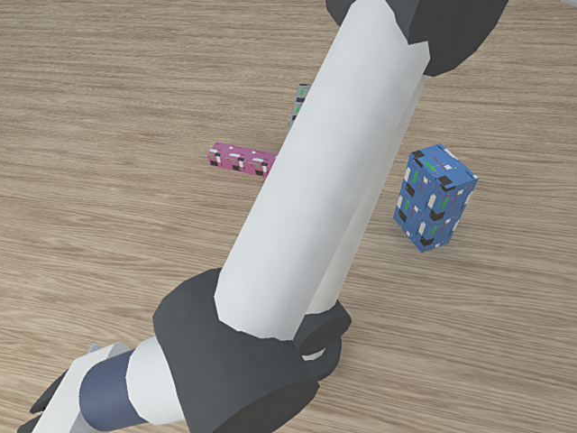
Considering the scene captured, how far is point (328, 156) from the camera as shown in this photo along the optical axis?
23.4 centimetres

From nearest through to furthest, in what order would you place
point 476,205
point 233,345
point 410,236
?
1. point 233,345
2. point 410,236
3. point 476,205

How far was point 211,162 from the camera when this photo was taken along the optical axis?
920 mm

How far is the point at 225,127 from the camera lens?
102.7 cm

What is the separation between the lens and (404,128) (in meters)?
0.32

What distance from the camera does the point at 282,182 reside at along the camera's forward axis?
0.24 metres

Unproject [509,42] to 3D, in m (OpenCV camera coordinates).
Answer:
(0.682, -0.537, 1.257)

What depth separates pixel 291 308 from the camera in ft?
0.78

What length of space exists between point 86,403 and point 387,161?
0.30 meters

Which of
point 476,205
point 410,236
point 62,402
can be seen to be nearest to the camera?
point 62,402

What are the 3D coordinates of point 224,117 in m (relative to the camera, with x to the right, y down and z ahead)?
(-0.174, -0.269, 1.056)

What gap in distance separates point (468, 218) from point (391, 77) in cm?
64.1

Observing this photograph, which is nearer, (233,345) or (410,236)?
(233,345)

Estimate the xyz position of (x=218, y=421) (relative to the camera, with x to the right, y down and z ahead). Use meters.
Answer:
(-0.037, 0.108, 0.204)

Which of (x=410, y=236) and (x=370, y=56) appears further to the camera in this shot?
(x=410, y=236)

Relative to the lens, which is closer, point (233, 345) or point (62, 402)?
point (233, 345)

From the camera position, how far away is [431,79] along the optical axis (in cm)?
113.8

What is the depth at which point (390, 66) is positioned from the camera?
9.32 inches

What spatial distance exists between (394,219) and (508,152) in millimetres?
345

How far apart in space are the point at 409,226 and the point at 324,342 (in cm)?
33.5

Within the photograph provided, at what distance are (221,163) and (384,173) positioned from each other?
0.62 meters

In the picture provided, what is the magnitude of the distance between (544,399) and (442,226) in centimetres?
28.7

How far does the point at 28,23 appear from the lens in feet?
5.05
